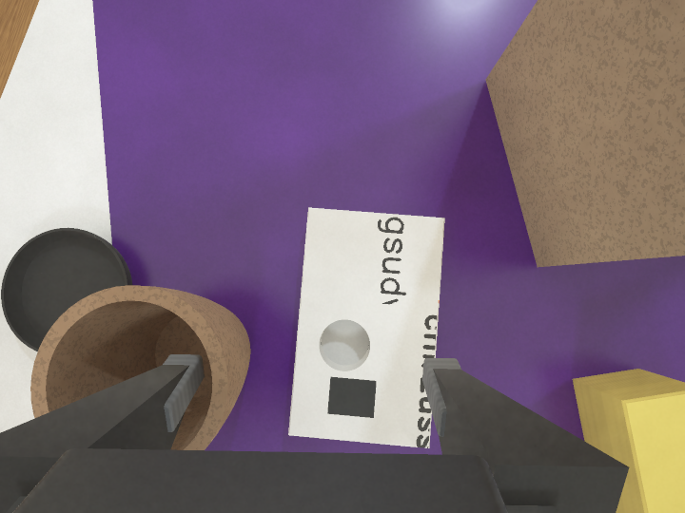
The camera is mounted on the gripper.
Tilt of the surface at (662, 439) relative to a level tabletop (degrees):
0
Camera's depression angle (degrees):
86
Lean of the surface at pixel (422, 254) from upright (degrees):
90
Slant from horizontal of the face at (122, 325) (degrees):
82
